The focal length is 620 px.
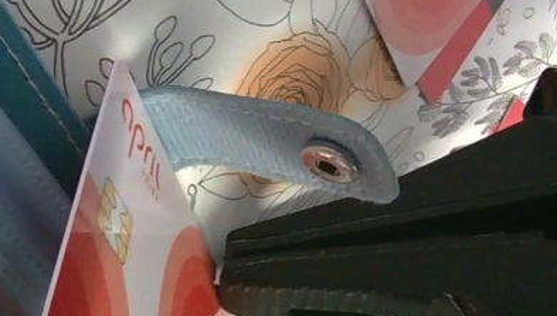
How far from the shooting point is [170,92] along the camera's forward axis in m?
0.11

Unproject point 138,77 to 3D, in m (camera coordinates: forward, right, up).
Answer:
(0.113, -0.026, 0.015)

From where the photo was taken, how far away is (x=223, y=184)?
140 mm

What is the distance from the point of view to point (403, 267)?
0.12 m

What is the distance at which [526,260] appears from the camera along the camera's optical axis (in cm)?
11.7

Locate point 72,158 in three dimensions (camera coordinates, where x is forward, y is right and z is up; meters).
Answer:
(0.108, -0.037, 0.000)

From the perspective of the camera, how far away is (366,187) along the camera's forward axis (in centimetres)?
11.1

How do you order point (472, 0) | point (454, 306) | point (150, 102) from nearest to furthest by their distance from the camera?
point (454, 306), point (150, 102), point (472, 0)

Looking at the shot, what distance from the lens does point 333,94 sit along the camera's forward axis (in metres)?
0.15

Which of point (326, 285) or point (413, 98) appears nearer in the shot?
point (326, 285)

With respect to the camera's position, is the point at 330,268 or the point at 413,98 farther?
the point at 413,98

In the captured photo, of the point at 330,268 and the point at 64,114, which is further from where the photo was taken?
the point at 330,268

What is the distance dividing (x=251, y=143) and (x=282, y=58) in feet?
0.10

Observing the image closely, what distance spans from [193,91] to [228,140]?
11mm

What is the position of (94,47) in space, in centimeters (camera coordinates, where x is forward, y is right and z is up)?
(10.4, -3.2, 1.9)

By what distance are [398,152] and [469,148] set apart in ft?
0.16

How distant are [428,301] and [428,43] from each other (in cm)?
8.1

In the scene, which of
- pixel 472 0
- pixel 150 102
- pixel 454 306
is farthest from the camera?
pixel 472 0

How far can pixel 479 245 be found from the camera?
0.400 feet

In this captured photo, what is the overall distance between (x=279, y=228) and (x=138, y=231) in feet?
0.15

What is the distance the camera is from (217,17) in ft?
0.39

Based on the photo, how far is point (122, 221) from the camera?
0.10 m

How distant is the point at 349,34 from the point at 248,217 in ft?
0.17
